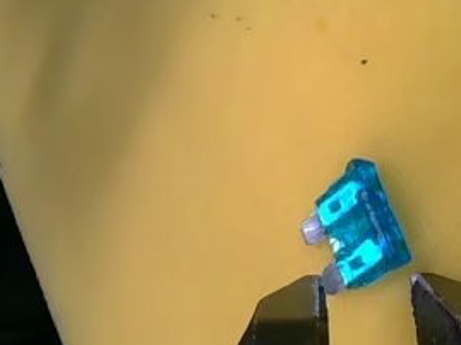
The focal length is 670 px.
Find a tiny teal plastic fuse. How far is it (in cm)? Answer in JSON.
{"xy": [360, 227], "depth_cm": 11.3}
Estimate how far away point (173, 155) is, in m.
0.167
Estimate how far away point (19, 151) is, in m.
0.252
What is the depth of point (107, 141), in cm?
19.6
